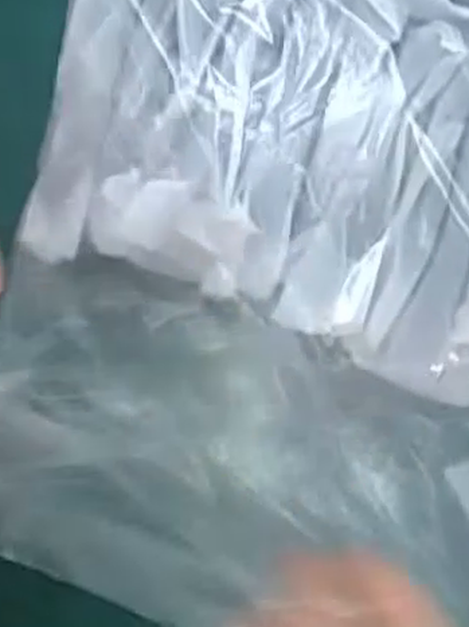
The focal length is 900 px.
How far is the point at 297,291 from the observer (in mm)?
361

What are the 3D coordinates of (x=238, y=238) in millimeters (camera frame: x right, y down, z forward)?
(2, -31, 371)

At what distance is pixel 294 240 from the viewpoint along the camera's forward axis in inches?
14.57

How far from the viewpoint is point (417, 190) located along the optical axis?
1.182ft

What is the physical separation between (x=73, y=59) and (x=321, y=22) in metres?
0.106

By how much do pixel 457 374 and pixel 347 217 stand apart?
0.258ft

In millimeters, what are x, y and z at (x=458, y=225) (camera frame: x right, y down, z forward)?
(92, -36, 361)

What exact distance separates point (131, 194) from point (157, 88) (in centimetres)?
5.0

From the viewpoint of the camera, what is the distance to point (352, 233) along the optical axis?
0.352 metres

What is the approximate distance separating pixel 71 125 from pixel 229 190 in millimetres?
71

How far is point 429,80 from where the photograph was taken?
368mm

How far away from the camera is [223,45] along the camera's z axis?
0.378m

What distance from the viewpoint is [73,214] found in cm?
37.3

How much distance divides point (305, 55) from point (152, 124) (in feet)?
0.230

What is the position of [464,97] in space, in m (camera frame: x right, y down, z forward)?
(0.097, -0.092, 0.371)

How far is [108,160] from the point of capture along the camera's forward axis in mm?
372

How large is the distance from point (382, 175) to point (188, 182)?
0.258ft

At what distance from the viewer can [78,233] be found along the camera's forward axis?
37.1 cm
